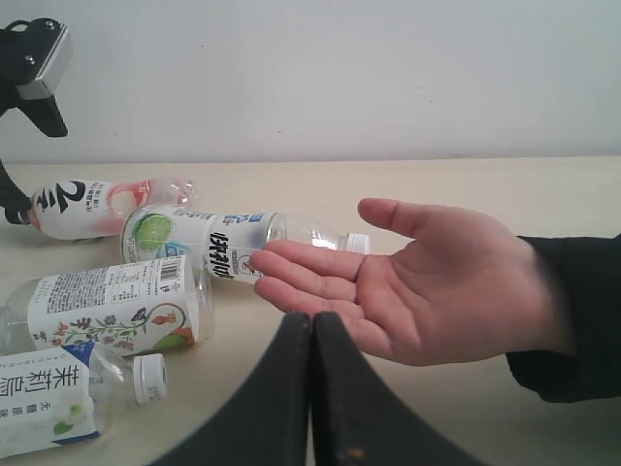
Q: If the black-capped red-pink bottle at x=88, y=206 had been mistakenly moved to exactly where the lime-label bottle at x=214, y=244 is, which way would it need to go back in the image, right or left?
A: left
Q: Which way should the gripper move sideways to bump into the black-capped red-pink bottle at x=88, y=206, left or right, from the camera's view?
A: left
Q: If the lime-label bottle at x=214, y=244 and the flower-label bottle at x=108, y=306 were both pushed leftward across the camera's view, which of the flower-label bottle at x=108, y=306 or the lime-label bottle at x=214, y=244 would be in the lead?
A: the flower-label bottle
Q: Which direction, left or right, in the camera's frame, would you tell someone to slide the blue-label bottle at x=49, y=398 so it sits level with the gripper side to side?
A: right
Q: Would you disagree or agree that, from the camera's view, the flower-label bottle at x=108, y=306 is not on the gripper's left?
A: disagree
